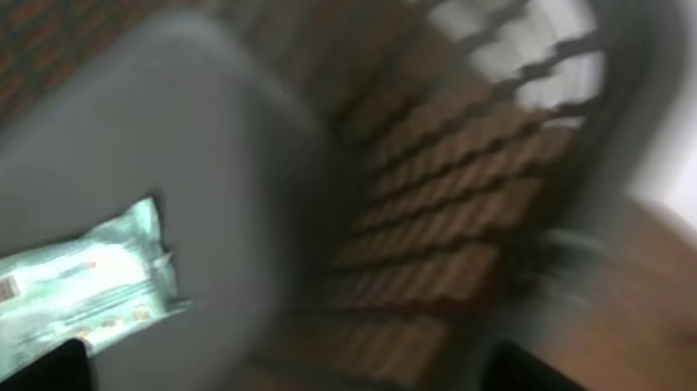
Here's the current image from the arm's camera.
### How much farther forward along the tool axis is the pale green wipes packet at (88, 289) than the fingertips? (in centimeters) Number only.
22.0

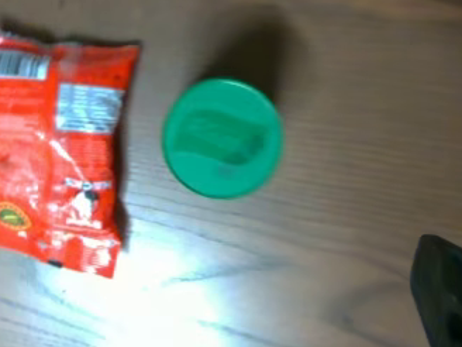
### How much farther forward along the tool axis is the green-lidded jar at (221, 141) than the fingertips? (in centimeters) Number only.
14.5

